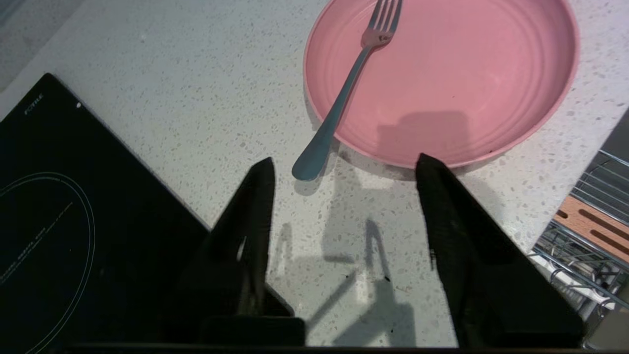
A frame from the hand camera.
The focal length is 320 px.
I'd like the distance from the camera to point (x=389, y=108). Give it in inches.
About 10.2 inches from the camera.

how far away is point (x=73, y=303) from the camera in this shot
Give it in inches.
11.0 inches or so.

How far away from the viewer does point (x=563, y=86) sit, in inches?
About 8.1 inches from the camera.

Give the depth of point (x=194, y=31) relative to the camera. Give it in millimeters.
360 millimeters.

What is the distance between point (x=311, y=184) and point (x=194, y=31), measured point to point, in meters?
0.237 meters or so.

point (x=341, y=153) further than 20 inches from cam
No.

